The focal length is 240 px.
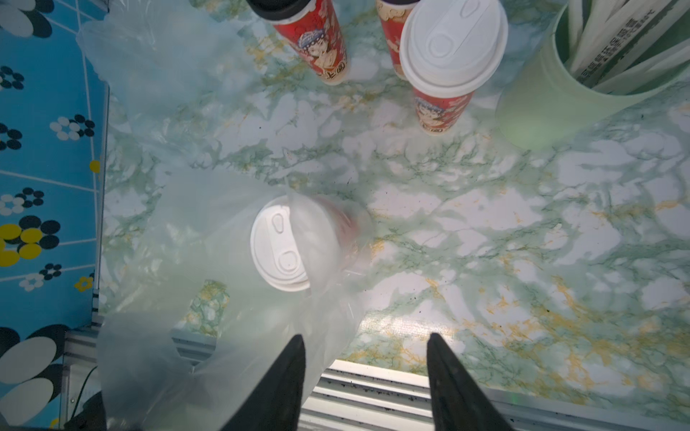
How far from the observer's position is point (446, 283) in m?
0.362

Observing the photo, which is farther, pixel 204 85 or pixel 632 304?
pixel 204 85

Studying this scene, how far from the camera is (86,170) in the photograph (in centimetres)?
49.8

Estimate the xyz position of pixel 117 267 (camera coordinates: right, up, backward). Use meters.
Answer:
(-0.497, -0.108, -0.495)

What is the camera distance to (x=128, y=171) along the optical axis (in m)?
0.496

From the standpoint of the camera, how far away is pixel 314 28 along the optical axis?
28.3 cm

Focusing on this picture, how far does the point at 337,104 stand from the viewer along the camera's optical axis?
0.406 meters

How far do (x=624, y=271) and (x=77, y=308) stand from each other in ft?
3.162

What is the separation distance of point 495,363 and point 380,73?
446 millimetres

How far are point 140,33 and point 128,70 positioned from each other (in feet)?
0.245

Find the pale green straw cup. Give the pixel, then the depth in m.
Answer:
(560, 97), 0.223 m

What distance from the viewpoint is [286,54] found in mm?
428

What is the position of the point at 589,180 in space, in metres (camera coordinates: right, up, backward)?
(0.317, 0.039, -0.331)

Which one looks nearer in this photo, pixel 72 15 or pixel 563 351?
pixel 563 351

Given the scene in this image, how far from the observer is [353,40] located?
405mm

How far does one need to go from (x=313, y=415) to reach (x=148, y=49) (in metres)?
0.725

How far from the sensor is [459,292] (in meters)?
0.358

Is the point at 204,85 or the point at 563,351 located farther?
the point at 204,85
